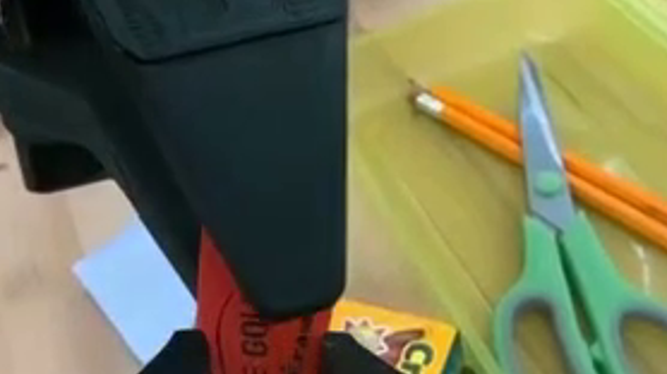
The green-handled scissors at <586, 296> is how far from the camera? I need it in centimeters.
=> 30.9 cm.
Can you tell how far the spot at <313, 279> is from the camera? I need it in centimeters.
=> 9.4 cm.
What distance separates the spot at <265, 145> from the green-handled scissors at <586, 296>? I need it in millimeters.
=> 240 mm.
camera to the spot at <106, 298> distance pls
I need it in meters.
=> 0.318 m.
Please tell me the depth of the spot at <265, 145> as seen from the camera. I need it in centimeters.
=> 9.6 cm.
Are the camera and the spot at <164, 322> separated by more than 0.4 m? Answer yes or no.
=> No.
